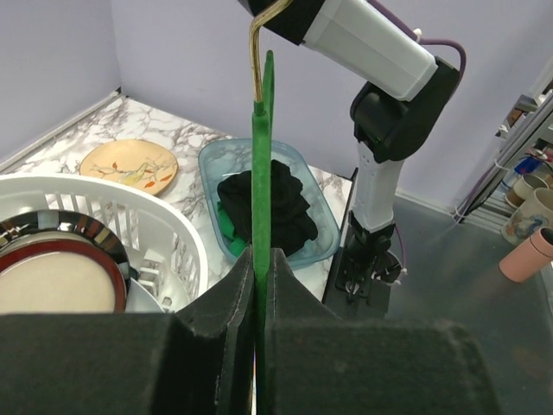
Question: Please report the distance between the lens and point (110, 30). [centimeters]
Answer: 88.5 cm

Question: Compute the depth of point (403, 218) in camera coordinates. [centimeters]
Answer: 87.2 cm

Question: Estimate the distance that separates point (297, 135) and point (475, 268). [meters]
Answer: 0.563 m

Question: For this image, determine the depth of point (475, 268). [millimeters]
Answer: 803 mm

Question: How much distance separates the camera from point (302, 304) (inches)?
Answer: 3.3 in

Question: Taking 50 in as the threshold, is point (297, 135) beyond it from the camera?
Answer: no

